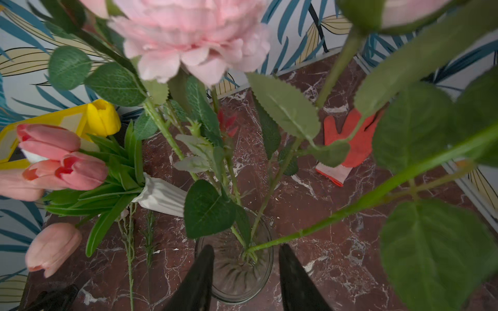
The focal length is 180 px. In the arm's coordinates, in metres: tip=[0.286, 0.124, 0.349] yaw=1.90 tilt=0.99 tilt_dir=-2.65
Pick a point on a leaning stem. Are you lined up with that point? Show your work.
Leaning stem: pixel (350, 210)
Where the gripper would land if it went straight down: (272, 256)
Offset right in the picture ≈ 0.059 m
Offset up in the picture ≈ 0.020 m
Picture right, in the arm's axes = (cos(yaw), sin(yaw)) = (cos(1.90), sin(1.90)) = (-0.323, 0.946)
Picture up, in the arm's axes = (-sin(yaw), cos(yaw)) = (-0.946, -0.323)
Move = offset right × picture right + offset up × picture up = 0.059 × (-0.323, 0.946) + 0.020 × (-0.946, -0.323) = (-0.038, 0.049) m
Target = tip + move = (0.286, 0.124) + (-0.038, 0.049) = (0.248, 0.173) m
Distance to move = √((-0.038)² + 0.049²) = 0.062 m
Lined up (within 0.02 m)? 0.062 ≥ 0.02, so no
